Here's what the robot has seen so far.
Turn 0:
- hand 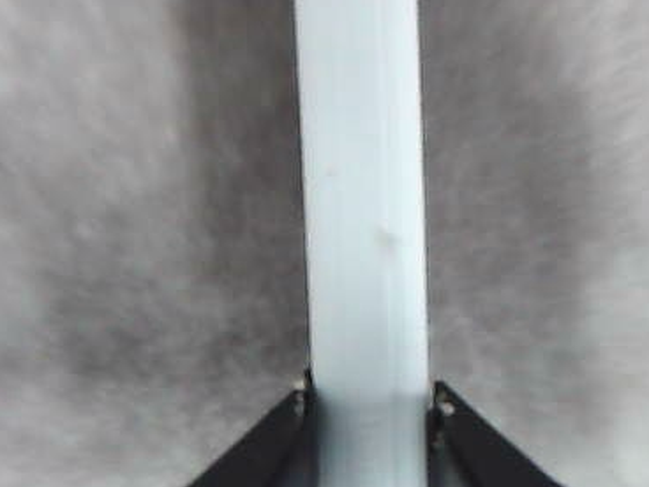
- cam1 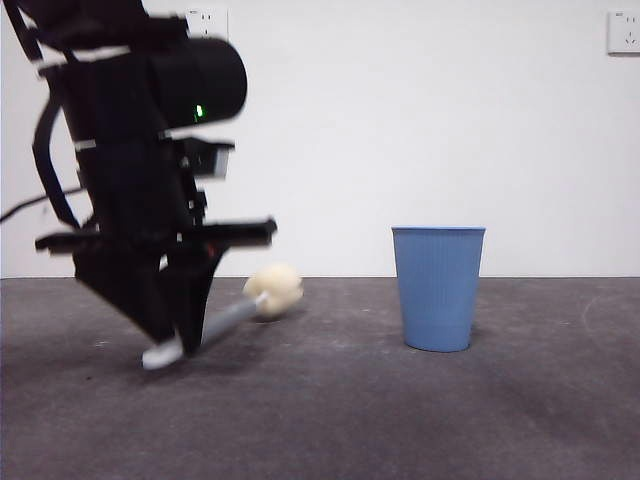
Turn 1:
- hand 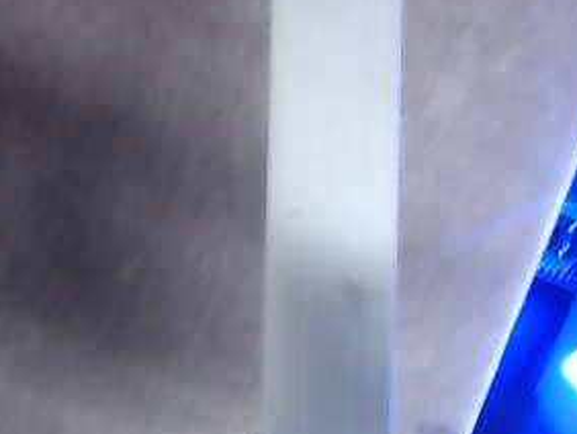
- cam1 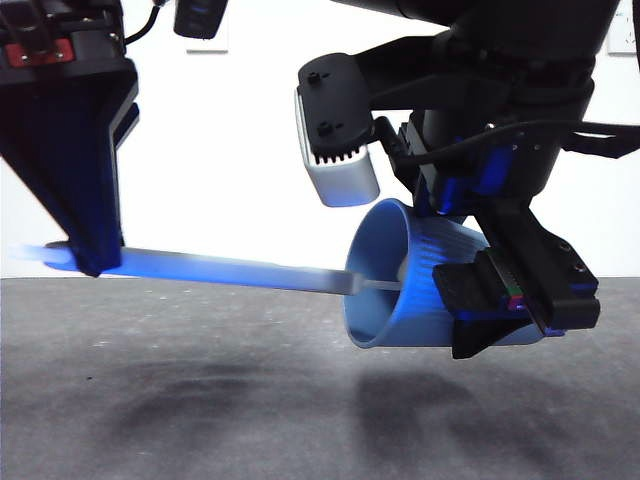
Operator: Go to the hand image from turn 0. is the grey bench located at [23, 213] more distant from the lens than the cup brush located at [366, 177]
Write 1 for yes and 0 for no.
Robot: 1
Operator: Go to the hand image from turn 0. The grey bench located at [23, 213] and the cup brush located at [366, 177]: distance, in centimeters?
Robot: Approximately 7cm.
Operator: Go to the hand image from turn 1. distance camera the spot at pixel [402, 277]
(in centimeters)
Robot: Roughly 22cm from the viewpoint.
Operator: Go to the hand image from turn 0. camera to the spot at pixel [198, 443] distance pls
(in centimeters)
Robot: 15cm.
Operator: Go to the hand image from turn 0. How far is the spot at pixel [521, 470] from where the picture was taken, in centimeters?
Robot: The camera is 10cm from the spot at pixel [521, 470].
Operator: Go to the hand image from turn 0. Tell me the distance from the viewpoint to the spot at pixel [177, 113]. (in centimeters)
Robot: Depth: 14cm.
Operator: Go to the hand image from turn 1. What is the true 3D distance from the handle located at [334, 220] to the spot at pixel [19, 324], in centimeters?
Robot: Approximately 13cm.
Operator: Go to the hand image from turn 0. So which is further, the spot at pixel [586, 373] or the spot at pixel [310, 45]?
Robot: Probably the spot at pixel [586, 373].
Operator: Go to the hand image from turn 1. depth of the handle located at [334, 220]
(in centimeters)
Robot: About 11cm from the camera.
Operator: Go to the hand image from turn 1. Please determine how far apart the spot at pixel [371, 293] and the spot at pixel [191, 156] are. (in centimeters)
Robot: Around 11cm.
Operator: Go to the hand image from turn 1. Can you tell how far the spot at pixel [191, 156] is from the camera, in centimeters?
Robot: Somewhere near 22cm.
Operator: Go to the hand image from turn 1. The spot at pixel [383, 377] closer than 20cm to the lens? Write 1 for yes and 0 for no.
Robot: 1
